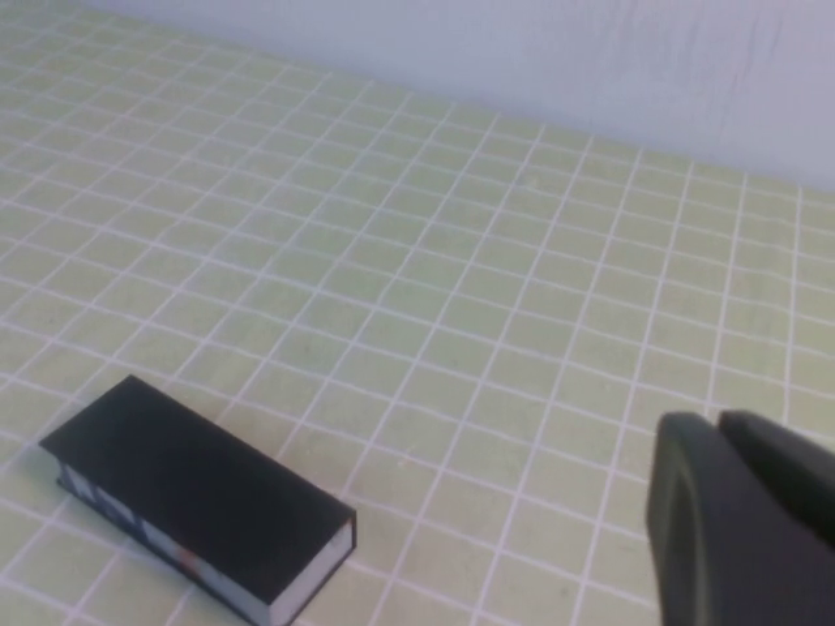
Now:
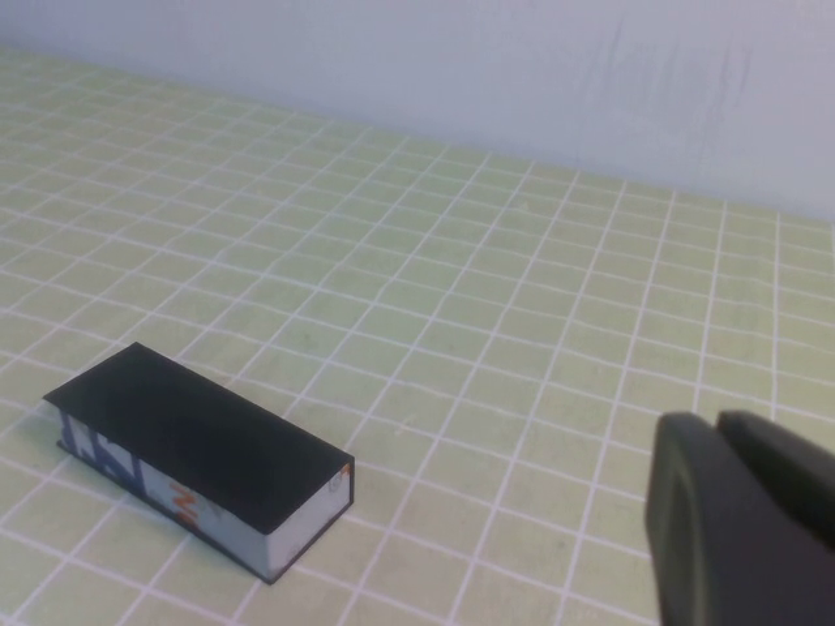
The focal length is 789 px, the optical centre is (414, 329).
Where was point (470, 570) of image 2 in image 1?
[473, 625]
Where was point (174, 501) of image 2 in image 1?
[176, 553]
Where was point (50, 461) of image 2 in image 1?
[50, 501]
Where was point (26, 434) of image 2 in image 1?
[25, 470]
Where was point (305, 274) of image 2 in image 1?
[304, 271]
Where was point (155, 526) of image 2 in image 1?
[158, 577]
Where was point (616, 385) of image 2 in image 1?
[624, 404]
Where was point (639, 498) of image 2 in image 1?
[643, 536]
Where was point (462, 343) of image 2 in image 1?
[466, 355]
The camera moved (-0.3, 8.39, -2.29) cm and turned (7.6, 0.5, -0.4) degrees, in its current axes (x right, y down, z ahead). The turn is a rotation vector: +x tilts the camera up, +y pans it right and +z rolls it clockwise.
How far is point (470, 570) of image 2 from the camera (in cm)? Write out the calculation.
In image 1: (473, 625)
Lens distortion: small
With the camera's turn undone = (473, 625) rotated by (-7.6, -0.5, 0.4) degrees = (467, 752)
Disparity in y = 752 - 570 = 182 px
Pixels from centre = 752 - 329 = 423 px
Depth = (focal length * move down - pixels from centre * move ahead) / disparity = (789 * 8.39 - 423 * (-2.29)) / 182 = (6619.71 - (-968.67)) / 182 = 7588.38 / 182 = 41.7 cm
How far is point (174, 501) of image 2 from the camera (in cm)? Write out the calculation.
In image 1: (176, 553)
Lens distortion: small
With the camera's turn undone = (176, 553) rotated by (-7.6, -0.5, 0.4) degrees = (155, 670)
Disparity in y = 670 - 501 = 169 px
Pixels from centre = 670 - 329 = 341 px
Depth = (focal length * move down - pixels from centre * move ahead) / disparity = (789 * 8.39 - 341 * (-2.29)) / 169 = (6619.71 - (-780.89)) / 169 = 7400.6 / 169 = 43.8 cm
